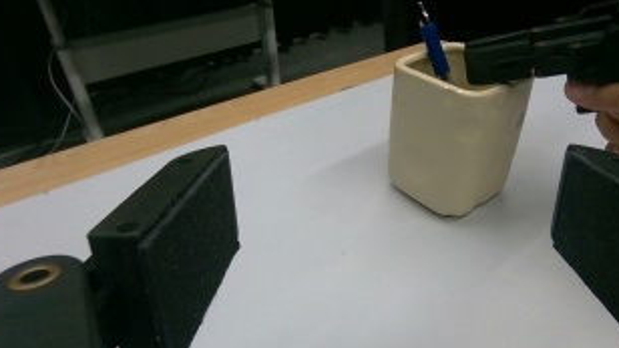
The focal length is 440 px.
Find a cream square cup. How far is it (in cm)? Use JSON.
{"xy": [455, 121], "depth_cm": 28.9}
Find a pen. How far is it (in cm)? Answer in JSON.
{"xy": [427, 25], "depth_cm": 29.5}
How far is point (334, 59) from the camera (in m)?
2.279
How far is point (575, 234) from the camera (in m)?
0.101
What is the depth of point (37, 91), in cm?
152.1
